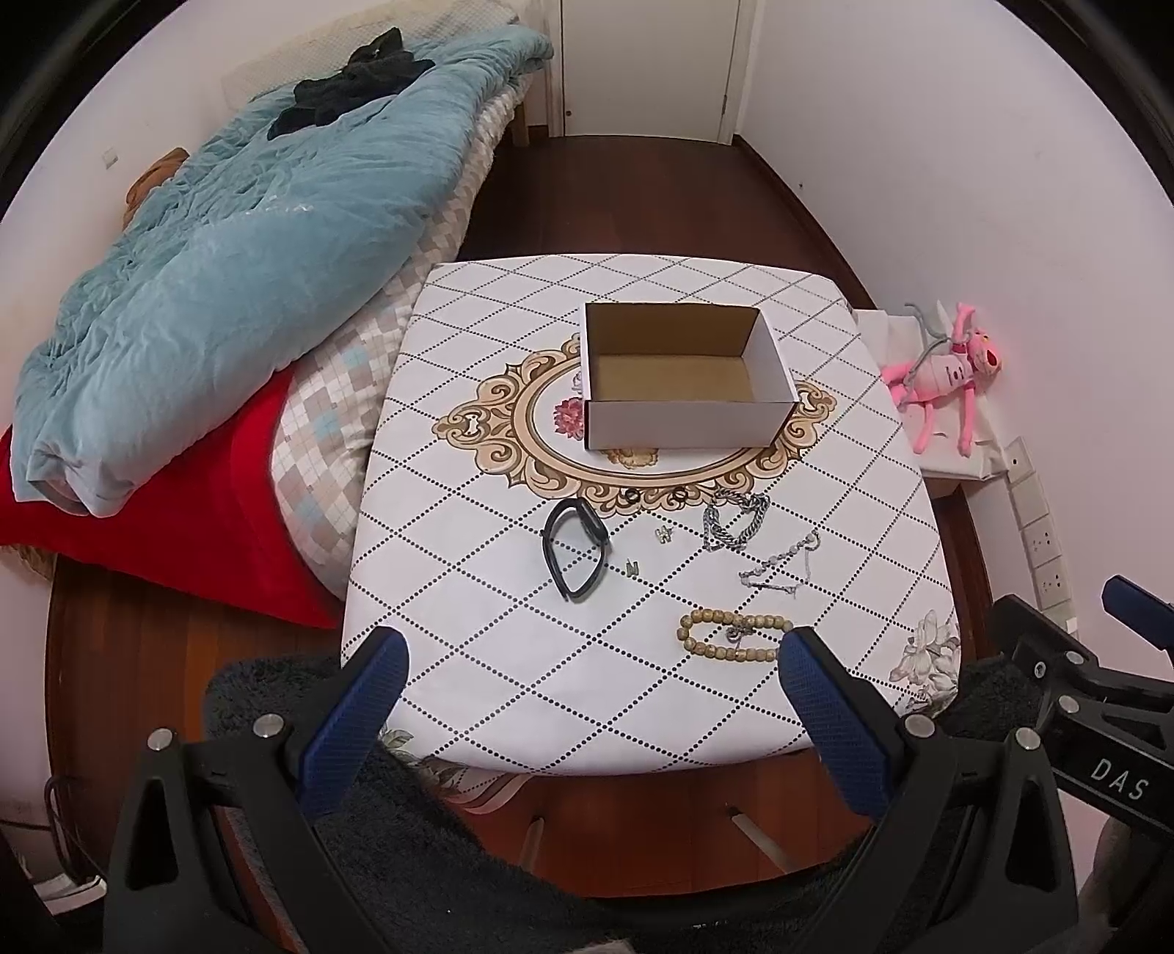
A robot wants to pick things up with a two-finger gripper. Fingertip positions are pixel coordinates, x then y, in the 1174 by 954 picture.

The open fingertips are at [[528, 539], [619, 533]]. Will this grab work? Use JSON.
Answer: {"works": true}

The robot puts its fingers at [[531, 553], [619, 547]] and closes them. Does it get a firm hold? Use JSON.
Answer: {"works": true}

